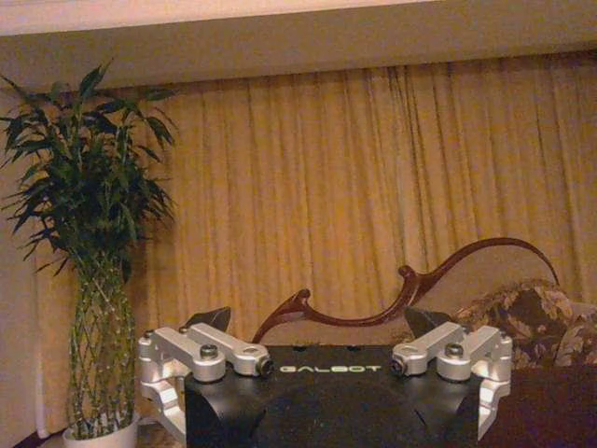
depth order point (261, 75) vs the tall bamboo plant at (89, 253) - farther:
Point (261, 75).
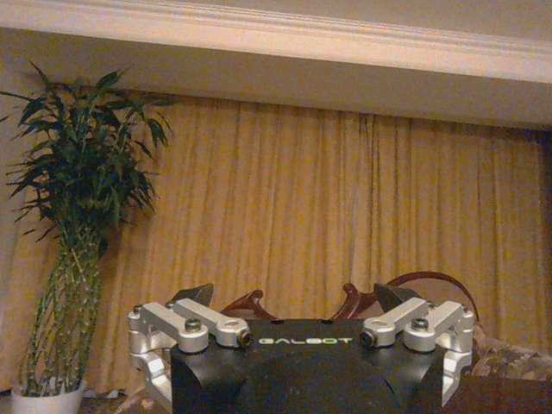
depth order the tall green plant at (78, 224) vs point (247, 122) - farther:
Point (247, 122).
